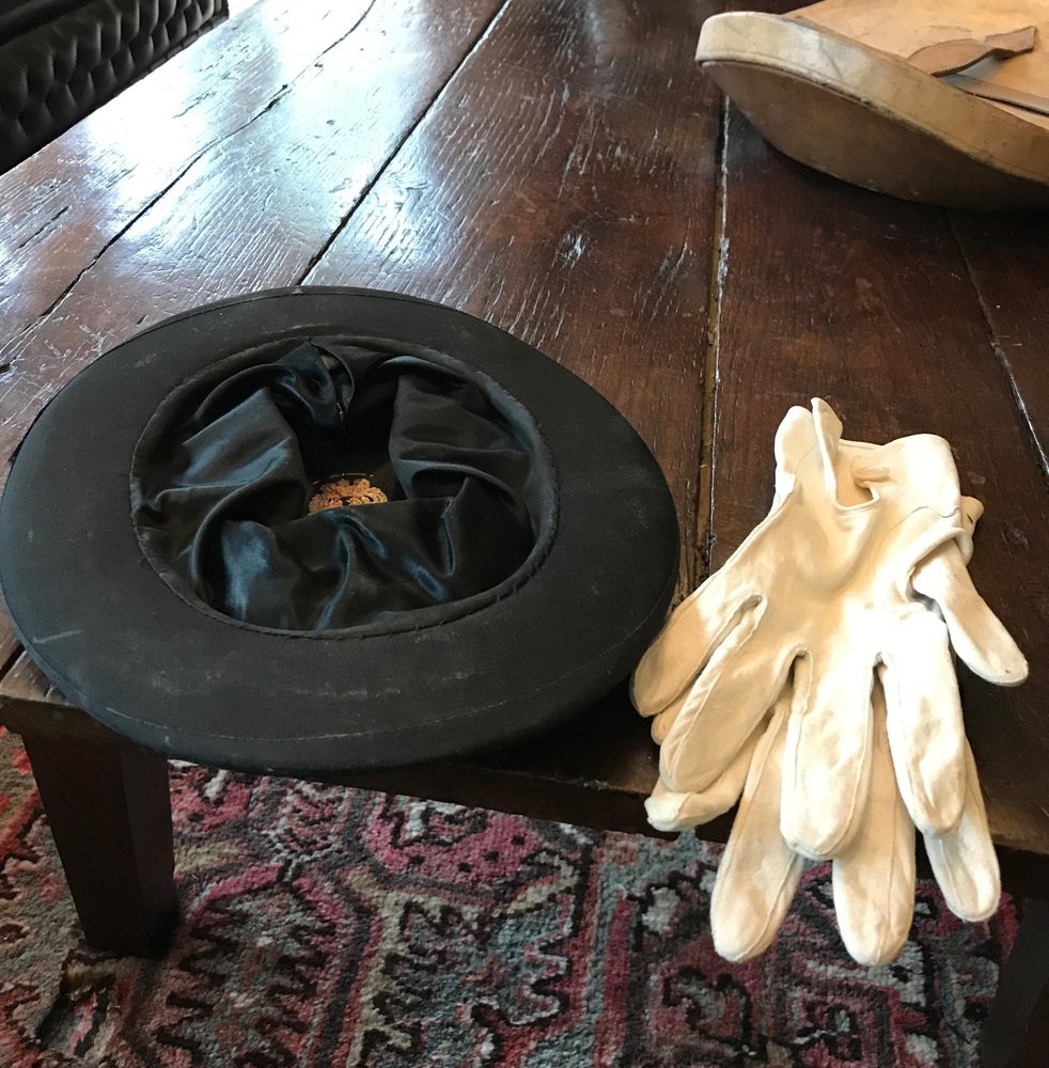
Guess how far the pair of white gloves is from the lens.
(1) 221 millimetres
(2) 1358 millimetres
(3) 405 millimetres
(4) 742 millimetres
4
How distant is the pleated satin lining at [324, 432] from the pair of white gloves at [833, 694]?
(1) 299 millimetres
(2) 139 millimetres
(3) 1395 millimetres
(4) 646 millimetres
1
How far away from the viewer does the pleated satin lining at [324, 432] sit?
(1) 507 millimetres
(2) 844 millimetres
2
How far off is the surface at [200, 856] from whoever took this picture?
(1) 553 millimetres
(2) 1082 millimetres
2
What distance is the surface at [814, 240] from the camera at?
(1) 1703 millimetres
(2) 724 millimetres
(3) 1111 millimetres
3
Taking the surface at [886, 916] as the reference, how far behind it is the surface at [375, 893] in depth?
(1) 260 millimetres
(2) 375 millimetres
2
